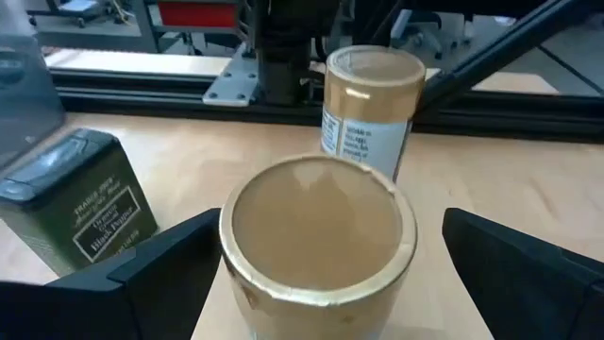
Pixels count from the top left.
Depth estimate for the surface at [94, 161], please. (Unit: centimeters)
It's 16.1 cm away.
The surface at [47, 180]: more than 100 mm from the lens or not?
yes
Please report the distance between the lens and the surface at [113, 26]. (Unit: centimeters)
Roughly 320.7 cm from the viewpoint.
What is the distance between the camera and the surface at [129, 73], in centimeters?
Estimated at 38.3 cm.
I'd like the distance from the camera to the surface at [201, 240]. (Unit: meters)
It's 0.088 m away.
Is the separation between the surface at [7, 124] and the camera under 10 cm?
no
